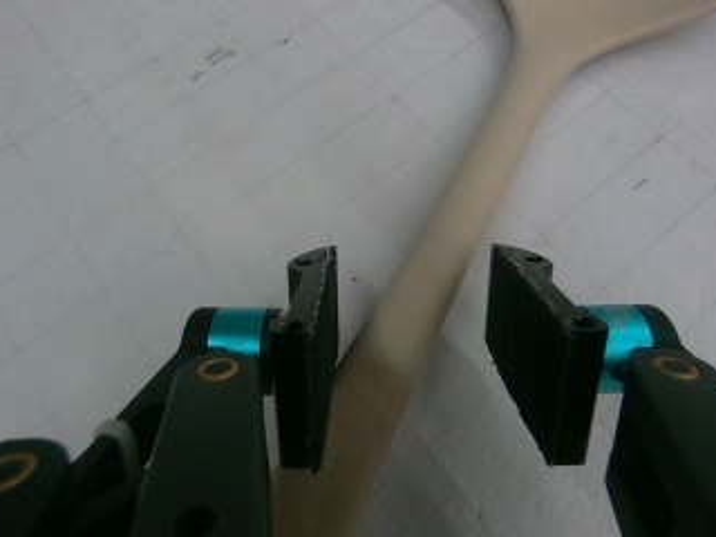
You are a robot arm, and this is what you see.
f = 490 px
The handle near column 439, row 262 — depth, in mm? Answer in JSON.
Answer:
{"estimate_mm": 115}
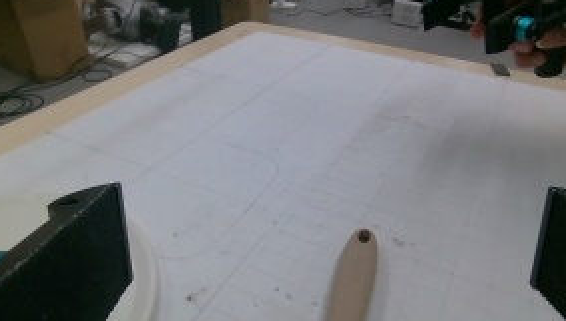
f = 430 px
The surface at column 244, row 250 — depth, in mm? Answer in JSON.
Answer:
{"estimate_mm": 293}
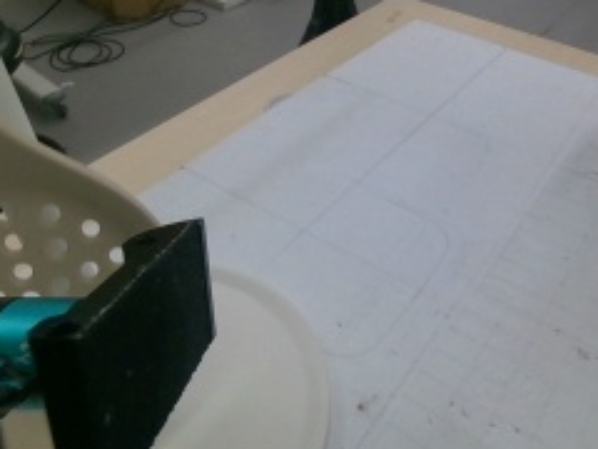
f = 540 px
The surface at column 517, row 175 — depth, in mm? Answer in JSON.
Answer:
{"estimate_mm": 454}
